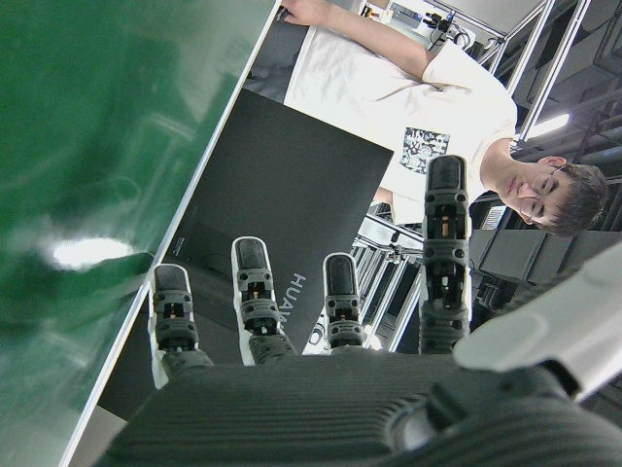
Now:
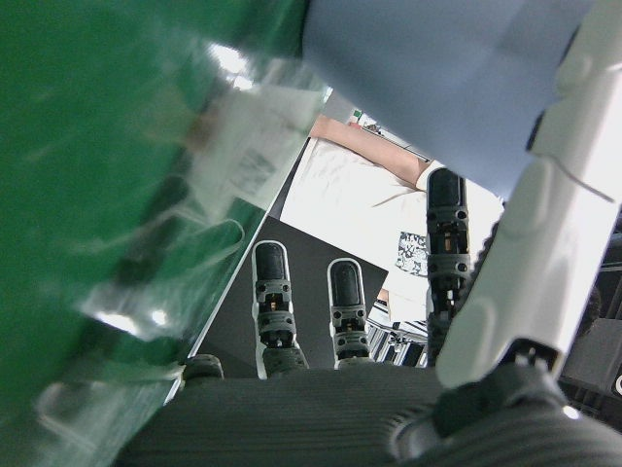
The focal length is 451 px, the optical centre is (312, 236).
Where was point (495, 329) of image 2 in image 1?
moved
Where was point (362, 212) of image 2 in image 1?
[366, 108]
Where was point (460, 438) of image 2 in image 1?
on the gripper
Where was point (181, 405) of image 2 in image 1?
on the gripper
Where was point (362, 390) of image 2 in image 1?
on the gripper
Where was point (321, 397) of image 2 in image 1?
on the gripper
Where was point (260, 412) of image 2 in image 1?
on the gripper
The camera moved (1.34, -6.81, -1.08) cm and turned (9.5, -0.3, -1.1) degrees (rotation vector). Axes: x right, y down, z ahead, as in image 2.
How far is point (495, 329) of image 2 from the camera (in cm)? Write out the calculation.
Match in image 1: it moved, so can't triangulate
Estimated depth: about 6.8 cm
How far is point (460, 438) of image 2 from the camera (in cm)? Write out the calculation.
Match in image 1: it moves with the camera, so can't triangulate
Estimated depth: about 6.6 cm
